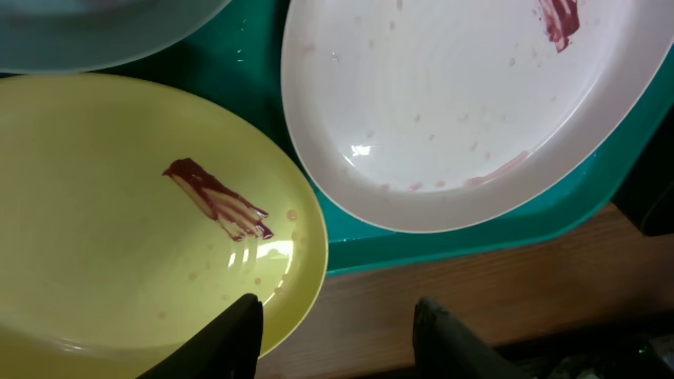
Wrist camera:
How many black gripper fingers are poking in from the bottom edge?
Two fingers
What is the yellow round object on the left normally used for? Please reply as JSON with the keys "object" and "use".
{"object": "plate", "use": "serving food"}
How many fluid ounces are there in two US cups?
16 fluid ounces
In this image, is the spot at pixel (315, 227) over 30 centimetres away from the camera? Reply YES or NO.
NO.
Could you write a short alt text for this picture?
Plates with dark red smears sit near a black gripper, with a teal tray and a wooden surface beneath.
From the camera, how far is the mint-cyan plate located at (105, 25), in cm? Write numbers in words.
Twelve centimetres.
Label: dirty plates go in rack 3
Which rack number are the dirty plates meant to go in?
The dirty plates should go in rack 3.
